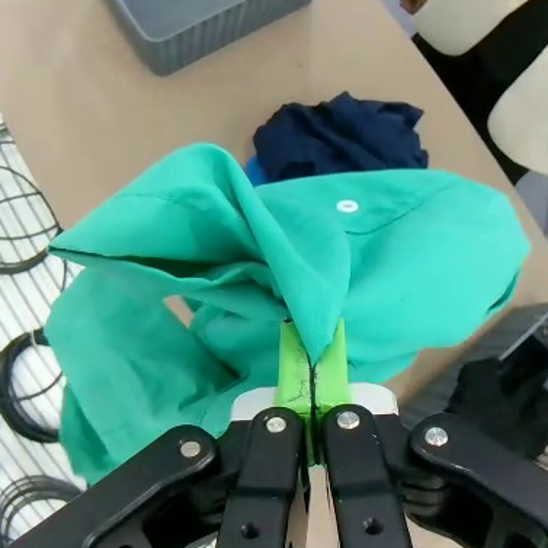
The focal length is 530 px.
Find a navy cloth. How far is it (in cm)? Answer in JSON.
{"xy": [345, 135], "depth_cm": 64.6}
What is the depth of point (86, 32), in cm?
68.2
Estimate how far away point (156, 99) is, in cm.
69.8
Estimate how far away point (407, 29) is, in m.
1.828
